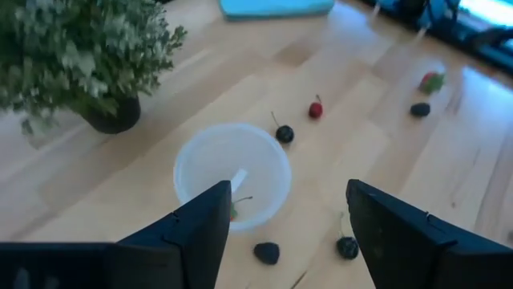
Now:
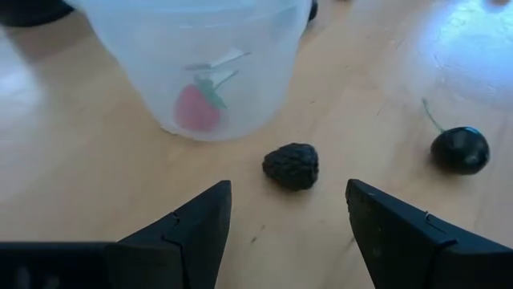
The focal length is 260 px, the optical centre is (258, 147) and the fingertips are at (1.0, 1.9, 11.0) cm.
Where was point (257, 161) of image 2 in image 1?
[251, 247]
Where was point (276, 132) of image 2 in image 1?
[265, 232]
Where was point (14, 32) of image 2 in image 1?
[106, 139]
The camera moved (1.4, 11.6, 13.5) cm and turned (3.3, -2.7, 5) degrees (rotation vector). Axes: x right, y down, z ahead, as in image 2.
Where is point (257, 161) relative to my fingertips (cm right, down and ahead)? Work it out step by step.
Same point in image 1: (251, 247)
Lens distortion: small
With the camera's turn undone = (251, 247) rotated by (-3.3, 2.7, -5) degrees = (273, 264)
Shift in y = 264 - 161 = 103 px
Pixels from centre = 264 - 147 = 117 px
Depth = (focal length × move down - pixels from centre × move ahead) / shift = (260 × 11.6 - 117 × 13.5) / 103 = (3016 - 1579.5) / 103 = 1436.5 / 103 = 13.9 cm
Right of the camera = (x - centre x) × depth / focal length = (257 - 258) × 13.9 / 260 = -0.1 cm
Down from the camera = (y - centre y) × depth / focal length = (161 - 147) × 13.9 / 260 = 0.7 cm
From the fingertips = (right, down, depth) - fingertips = (-0.1, 0.7, 13.9) - (1.0, 1.9, 11.0) = (-1.1, -1.2, 2.9) cm
Between the fingers? no
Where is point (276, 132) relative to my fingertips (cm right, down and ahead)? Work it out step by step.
Same point in image 1: (265, 232)
Lens distortion: small
With the camera's turn undone = (265, 232) rotated by (-3.3, 2.7, -5) degrees = (286, 248)
Shift in y = 248 - 132 = 116 px
Pixels from centre = 248 - 147 = 101 px
Depth = (focal length × move down - pixels from centre × move ahead) / shift = (260 × 11.6 - 101 × 13.5) / 116 = (3016 - 1363.5) / 116 = 1652.5 / 116 = 14.2 cm
Right of the camera = (x - centre x) × depth / focal length = (276 - 258) × 14.2 / 260 = 1.0 cm
Down from the camera = (y - centre y) × depth / focal length = (132 - 147) × 14.2 / 260 = -0.8 cm
From the fingertips = (right, down, depth) - fingertips = (1.0, -0.8, 14.2) - (1.0, 1.9, 11.0) = (0.0, -2.7, 3.2) cm
Between the fingers? no
